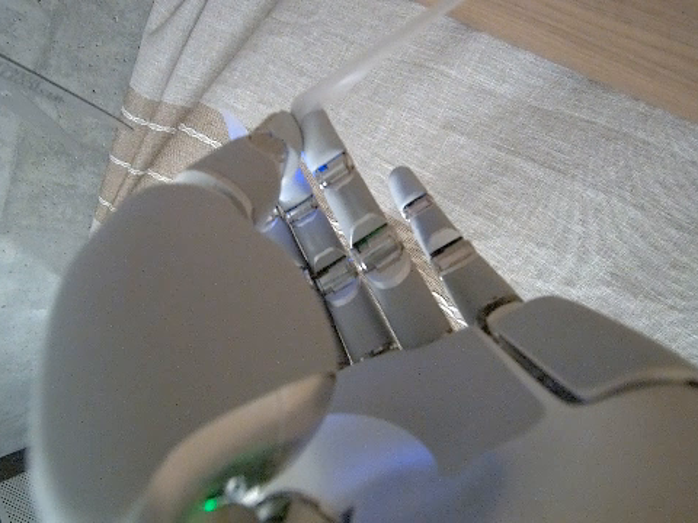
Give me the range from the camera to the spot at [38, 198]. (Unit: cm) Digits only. 72.0
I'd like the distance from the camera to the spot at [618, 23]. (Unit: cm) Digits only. 28.5
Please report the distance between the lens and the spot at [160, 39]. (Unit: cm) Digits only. 66.9
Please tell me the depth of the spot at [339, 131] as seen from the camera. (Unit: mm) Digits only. 502
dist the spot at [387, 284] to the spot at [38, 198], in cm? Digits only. 95.8
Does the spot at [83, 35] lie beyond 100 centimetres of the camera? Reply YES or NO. NO.
